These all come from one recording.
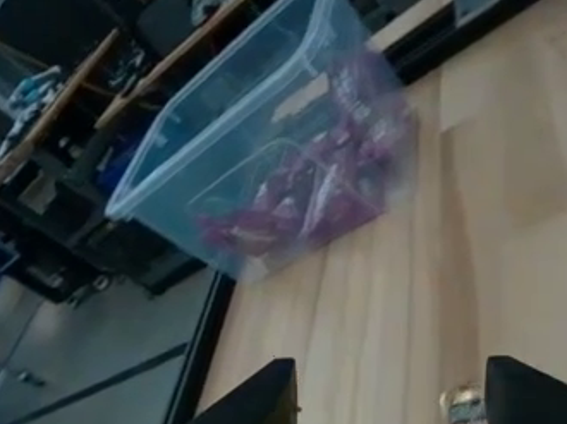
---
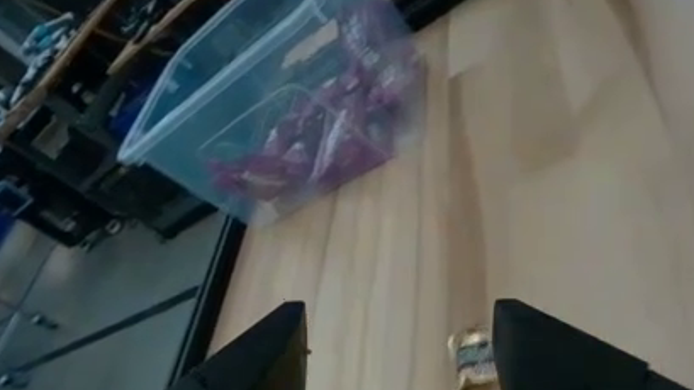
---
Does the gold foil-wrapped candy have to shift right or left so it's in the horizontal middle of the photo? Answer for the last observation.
left
